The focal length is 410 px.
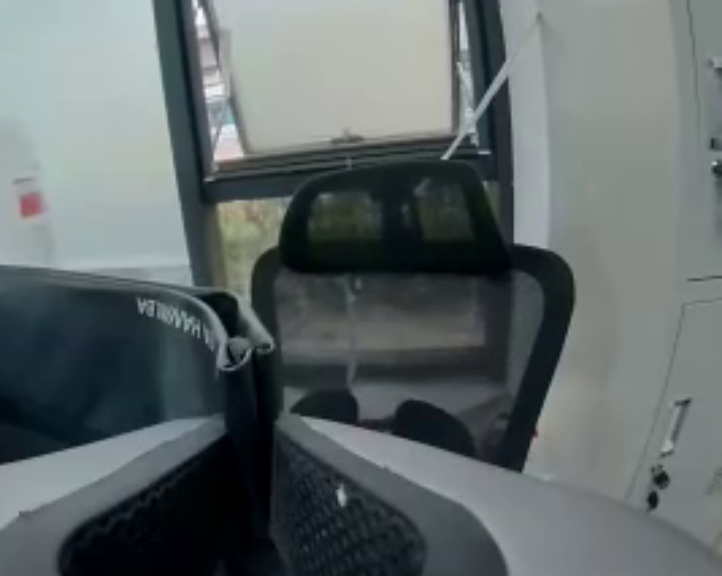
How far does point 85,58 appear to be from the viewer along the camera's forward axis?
1026mm

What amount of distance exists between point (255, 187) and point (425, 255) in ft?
2.31

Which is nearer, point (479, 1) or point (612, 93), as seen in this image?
point (612, 93)

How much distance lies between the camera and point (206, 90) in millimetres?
1086

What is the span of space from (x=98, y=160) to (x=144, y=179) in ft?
0.67

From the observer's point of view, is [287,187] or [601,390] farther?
[287,187]

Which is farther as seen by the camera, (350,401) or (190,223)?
(190,223)

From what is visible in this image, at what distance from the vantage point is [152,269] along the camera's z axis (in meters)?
1.30

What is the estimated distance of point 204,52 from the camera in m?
1.07

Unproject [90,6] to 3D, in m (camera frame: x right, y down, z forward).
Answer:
(-0.872, -0.947, 0.961)

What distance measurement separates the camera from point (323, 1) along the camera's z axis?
1.10 metres

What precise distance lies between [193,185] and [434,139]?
2.428 ft

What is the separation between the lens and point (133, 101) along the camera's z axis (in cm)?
108.2

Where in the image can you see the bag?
(47, 358)

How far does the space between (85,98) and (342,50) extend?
911mm

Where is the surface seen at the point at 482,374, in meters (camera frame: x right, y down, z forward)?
(0.176, 0.125, 0.607)

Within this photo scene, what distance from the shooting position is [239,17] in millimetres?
1111

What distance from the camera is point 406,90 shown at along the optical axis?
1.30 metres
